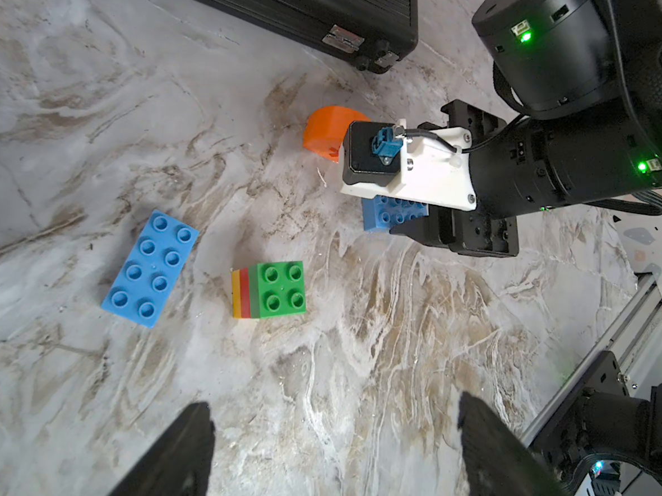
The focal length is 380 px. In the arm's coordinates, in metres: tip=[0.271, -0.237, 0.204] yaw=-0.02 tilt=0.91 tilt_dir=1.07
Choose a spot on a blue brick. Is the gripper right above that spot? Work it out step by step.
Blue brick: at (136, 299)
Spot straight below the gripper: (187, 363)
Error right in the picture ~ -0.038 m
Error up in the picture ~ 0.036 m
Picture right, in the arm's axes = (cos(yaw), sin(yaw)) = (cos(-0.02), sin(-0.02)) = (1.000, -0.020)
Picture up, in the arm's axes = (-sin(yaw), cos(yaw)) = (0.020, 1.000)
Move = error right * picture right + error up * picture up = -0.038 * (1.000, -0.020) + 0.036 * (0.020, 1.000) = (-0.037, 0.037) m
New position = tip + move = (0.271, -0.237) + (-0.037, 0.037) = (0.234, -0.200) m
Length of the move = sqrt((-0.037)**2 + 0.037**2) = 0.052 m
Lined up (within 0.02 m)? 0.052 >= 0.02, so no
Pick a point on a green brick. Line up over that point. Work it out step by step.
Green brick: at (282, 276)
Spot straight below the gripper: (187, 363)
Error right in the picture ~ 0.040 m
Error up in the picture ~ 0.050 m
Picture right, in the arm's axes = (cos(yaw), sin(yaw)) = (cos(-0.02), sin(-0.02)) = (1.000, -0.020)
Picture up, in the arm's axes = (-sin(yaw), cos(yaw)) = (0.020, 1.000)
Move = error right * picture right + error up * picture up = 0.040 * (1.000, -0.020) + 0.050 * (0.020, 1.000) = (0.041, 0.049) m
New position = tip + move = (0.271, -0.237) + (0.041, 0.049) = (0.312, -0.188) m
Length of the move = sqrt(0.041**2 + 0.049**2) = 0.064 m
Lined up already (within 0.02 m)? 0.064 >= 0.02, so no
